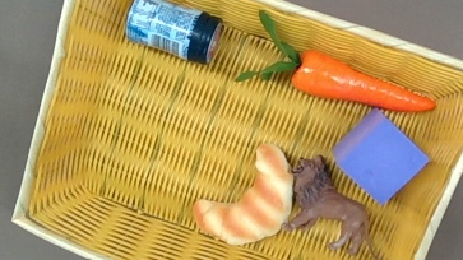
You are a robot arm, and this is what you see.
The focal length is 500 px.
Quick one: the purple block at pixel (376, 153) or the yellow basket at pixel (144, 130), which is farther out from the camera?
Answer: The yellow basket is further.
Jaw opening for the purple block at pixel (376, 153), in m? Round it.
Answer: Best guess: 0.07 m.
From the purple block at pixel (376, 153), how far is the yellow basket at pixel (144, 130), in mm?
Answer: I get 243 mm.
